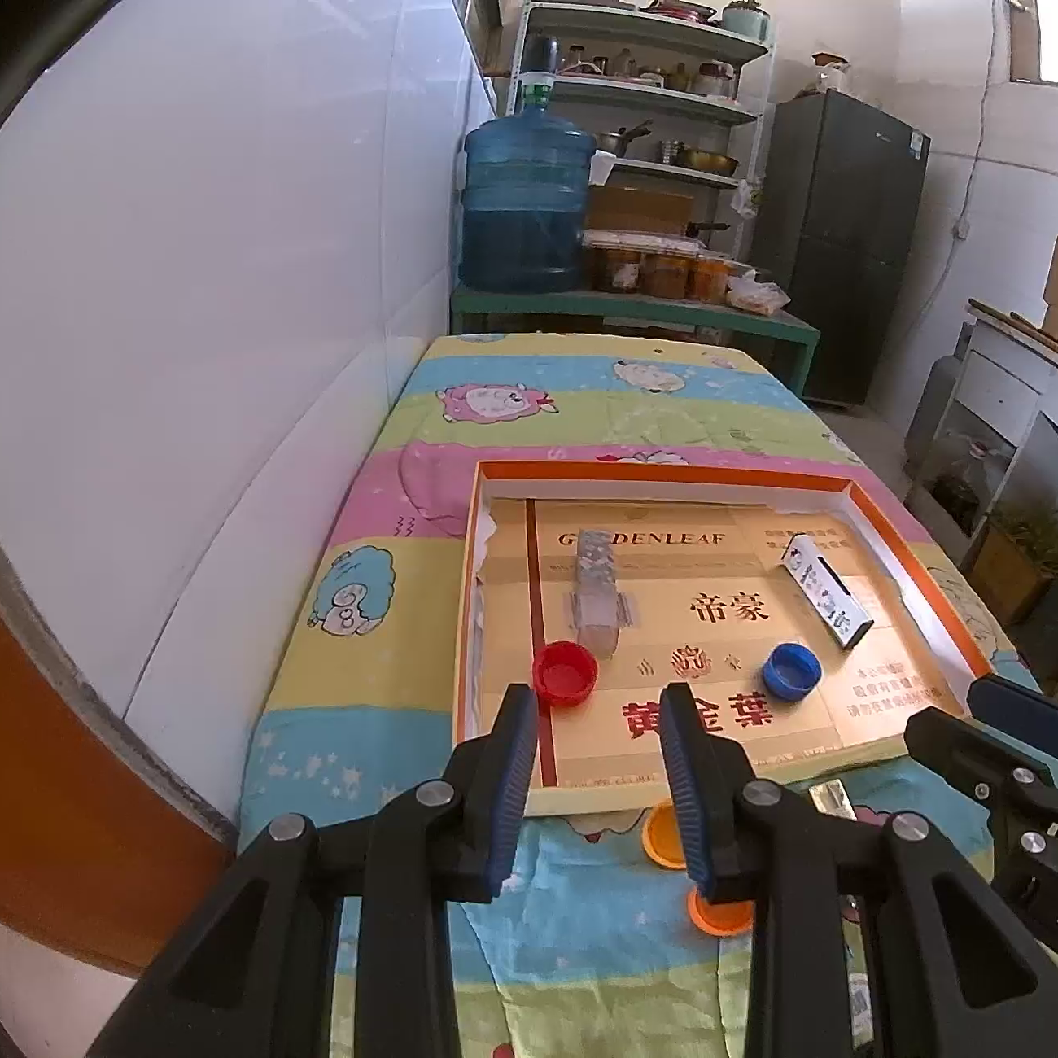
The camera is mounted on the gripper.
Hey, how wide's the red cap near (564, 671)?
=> 3 centimeters
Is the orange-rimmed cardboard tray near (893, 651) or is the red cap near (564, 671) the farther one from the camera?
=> the orange-rimmed cardboard tray
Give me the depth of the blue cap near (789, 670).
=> 25 centimeters
